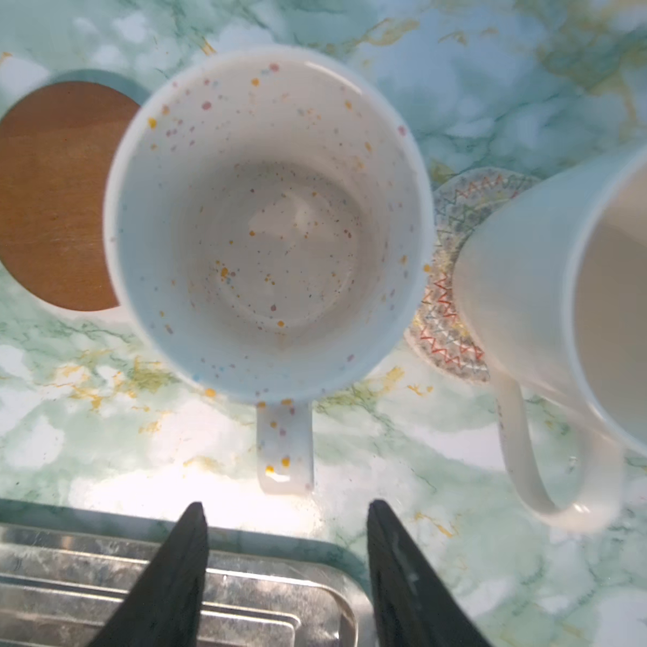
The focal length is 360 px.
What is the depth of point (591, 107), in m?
0.18
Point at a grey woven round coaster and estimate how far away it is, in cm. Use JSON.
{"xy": [477, 192], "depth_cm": 18.6}
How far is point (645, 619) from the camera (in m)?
0.21
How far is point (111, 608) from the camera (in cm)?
22.6
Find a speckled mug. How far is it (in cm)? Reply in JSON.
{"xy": [269, 230], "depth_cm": 18.8}
